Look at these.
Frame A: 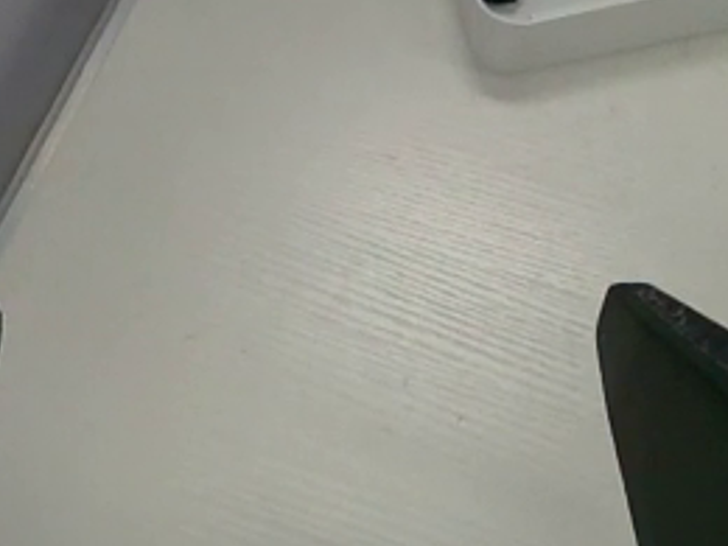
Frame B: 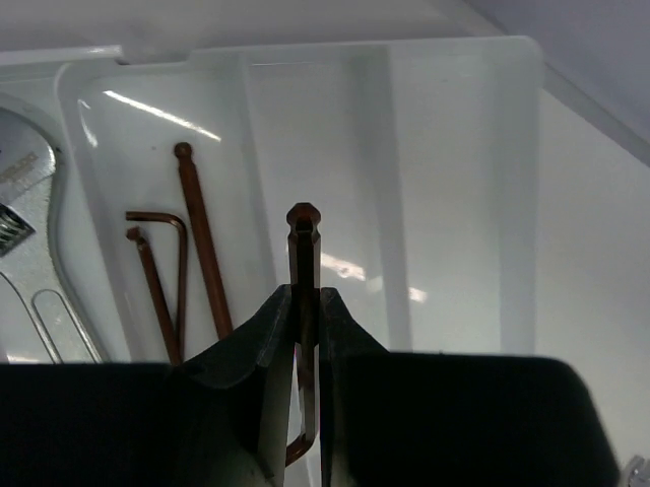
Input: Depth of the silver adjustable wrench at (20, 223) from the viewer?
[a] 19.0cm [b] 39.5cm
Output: [a]
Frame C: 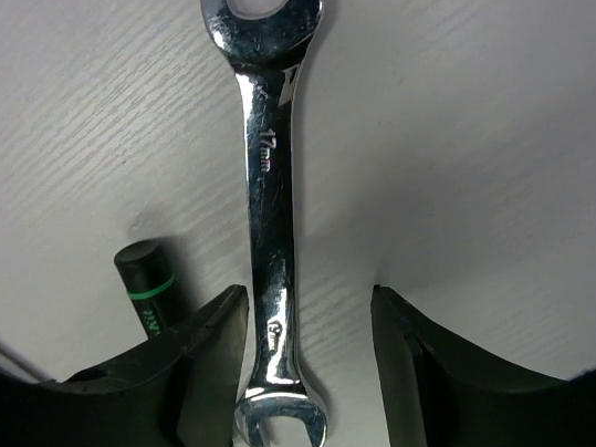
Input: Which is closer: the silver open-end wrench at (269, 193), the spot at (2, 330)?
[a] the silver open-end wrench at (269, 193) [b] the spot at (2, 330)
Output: [a]
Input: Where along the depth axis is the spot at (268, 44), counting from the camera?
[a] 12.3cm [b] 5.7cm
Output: [a]
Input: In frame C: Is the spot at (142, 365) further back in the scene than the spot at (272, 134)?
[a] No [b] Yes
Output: [a]
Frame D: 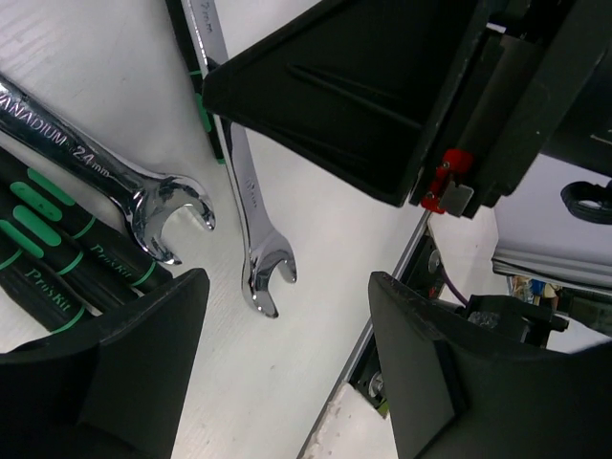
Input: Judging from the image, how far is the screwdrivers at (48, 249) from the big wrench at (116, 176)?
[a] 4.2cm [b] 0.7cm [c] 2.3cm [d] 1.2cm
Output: [a]
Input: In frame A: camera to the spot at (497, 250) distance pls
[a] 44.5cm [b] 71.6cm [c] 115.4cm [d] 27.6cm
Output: [a]
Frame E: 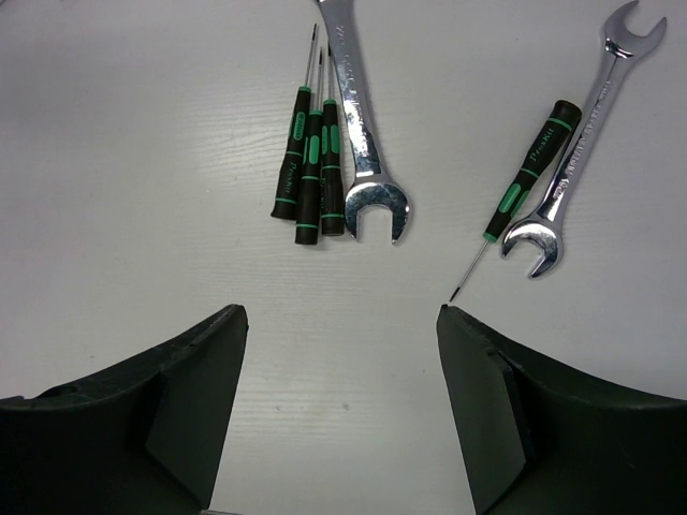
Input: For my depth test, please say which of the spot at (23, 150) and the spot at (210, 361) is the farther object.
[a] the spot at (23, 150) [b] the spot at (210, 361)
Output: [a]
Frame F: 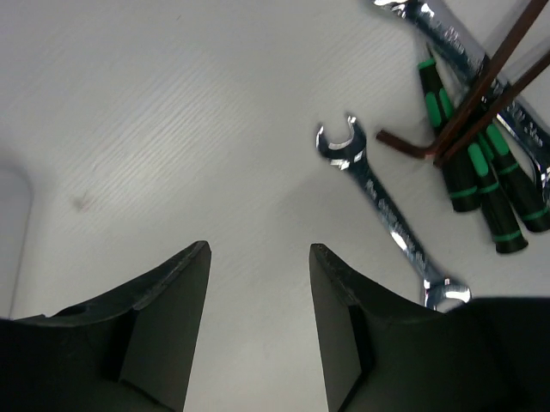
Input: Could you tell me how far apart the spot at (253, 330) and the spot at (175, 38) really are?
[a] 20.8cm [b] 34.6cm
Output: [a]
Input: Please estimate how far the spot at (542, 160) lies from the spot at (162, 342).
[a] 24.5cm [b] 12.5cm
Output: [a]
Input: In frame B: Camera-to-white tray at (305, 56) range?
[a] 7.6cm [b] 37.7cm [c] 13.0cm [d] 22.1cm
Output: [d]
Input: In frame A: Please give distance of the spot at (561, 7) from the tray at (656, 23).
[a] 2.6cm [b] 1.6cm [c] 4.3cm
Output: [c]
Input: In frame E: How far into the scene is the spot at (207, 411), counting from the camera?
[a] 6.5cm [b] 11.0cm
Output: [b]
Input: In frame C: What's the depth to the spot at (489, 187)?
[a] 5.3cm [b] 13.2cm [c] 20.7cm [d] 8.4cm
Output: [b]
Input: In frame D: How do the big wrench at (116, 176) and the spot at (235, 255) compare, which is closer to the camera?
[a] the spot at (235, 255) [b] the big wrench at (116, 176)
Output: [b]
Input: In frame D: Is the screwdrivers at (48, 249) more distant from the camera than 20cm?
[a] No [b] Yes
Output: [a]
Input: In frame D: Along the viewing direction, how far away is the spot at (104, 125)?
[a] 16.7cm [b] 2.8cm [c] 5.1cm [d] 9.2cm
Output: [a]
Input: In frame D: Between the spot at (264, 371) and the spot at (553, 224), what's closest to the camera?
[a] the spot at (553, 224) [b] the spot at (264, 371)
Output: [b]
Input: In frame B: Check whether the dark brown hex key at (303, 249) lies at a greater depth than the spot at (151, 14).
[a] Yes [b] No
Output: [b]
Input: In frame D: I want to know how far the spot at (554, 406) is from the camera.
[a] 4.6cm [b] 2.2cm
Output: [a]
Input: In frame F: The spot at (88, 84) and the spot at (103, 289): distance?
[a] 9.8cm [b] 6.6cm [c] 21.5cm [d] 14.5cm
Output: [d]
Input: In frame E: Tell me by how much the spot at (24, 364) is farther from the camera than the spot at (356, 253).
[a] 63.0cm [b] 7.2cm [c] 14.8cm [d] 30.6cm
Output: [b]
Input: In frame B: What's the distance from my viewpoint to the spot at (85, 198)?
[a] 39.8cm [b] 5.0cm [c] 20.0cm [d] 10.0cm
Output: [c]
